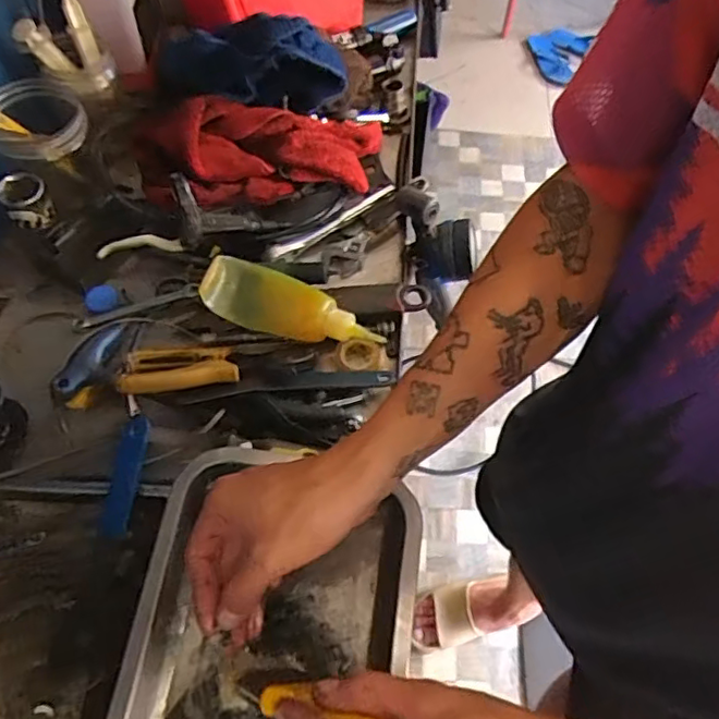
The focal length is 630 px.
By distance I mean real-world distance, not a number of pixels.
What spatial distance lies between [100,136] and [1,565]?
42.9 centimetres

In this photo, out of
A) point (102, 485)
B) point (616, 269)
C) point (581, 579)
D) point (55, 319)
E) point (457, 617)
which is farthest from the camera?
point (457, 617)

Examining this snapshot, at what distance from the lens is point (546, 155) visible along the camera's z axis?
1932mm

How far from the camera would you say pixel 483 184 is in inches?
73.60

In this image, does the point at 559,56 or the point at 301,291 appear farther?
the point at 559,56

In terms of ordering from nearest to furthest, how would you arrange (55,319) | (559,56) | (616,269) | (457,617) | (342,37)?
(616,269) → (55,319) → (342,37) → (457,617) → (559,56)

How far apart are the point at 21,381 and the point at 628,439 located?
511 mm

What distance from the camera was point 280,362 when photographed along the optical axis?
1.873ft

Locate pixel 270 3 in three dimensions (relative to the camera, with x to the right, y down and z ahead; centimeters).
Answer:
(-10.4, -41.8, 71.5)

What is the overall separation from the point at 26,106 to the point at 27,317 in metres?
0.20

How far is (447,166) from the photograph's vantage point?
76.61 inches

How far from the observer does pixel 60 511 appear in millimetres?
529

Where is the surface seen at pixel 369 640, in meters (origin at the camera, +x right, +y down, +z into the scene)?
(0.008, 0.209, 0.482)

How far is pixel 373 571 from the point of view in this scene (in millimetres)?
500

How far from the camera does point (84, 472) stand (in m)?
0.54

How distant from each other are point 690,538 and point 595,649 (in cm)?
21.6

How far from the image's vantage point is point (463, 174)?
1.91 metres

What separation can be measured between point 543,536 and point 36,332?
0.49 metres

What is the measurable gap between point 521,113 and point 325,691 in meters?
2.05

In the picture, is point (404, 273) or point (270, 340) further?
point (404, 273)

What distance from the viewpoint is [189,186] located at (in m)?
0.59

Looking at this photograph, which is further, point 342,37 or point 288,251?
point 342,37

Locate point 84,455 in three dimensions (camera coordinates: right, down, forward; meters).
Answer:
(-0.230, 0.079, 0.539)
